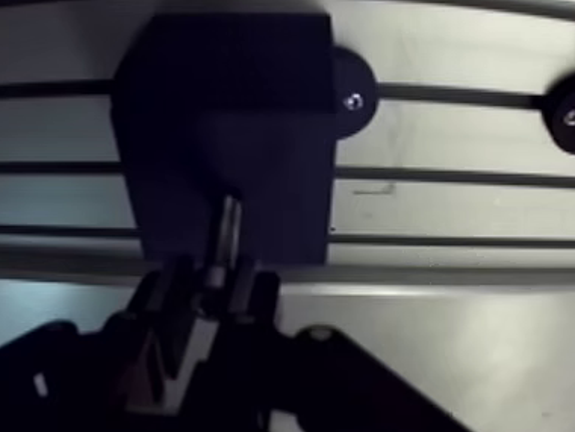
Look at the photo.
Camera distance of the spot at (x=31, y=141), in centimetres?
27.8 cm.

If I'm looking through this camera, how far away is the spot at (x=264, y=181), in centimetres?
20.1 cm.

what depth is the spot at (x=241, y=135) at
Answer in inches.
7.4 in.

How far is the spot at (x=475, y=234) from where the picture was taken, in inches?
12.5 in.

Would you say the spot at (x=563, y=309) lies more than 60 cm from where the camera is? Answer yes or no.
No.

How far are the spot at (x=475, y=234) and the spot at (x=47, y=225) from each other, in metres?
0.253 m.

